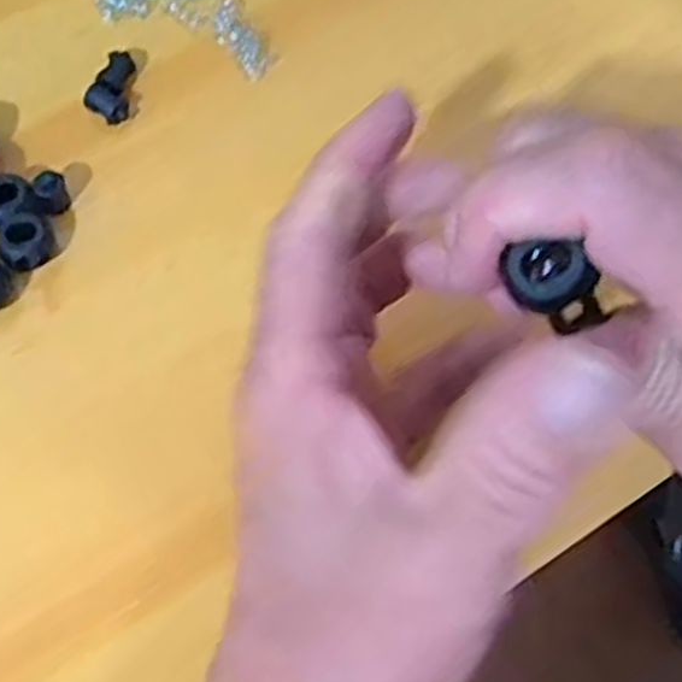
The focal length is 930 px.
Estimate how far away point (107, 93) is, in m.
0.301
